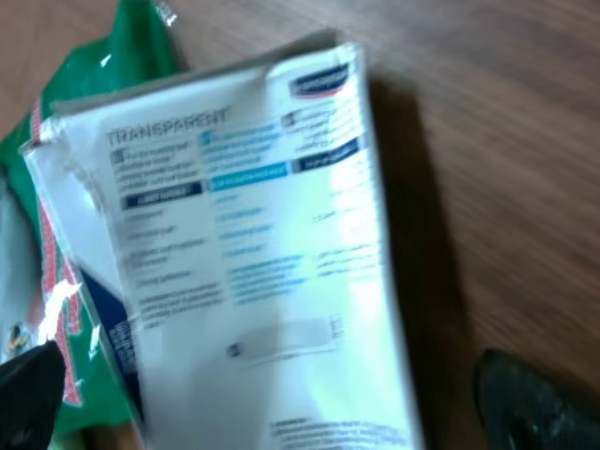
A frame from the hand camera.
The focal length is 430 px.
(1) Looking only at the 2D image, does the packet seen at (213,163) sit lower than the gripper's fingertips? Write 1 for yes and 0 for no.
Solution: 0
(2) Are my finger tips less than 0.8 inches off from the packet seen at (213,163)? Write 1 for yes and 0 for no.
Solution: 0
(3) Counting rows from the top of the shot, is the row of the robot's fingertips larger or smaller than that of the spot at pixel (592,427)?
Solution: smaller
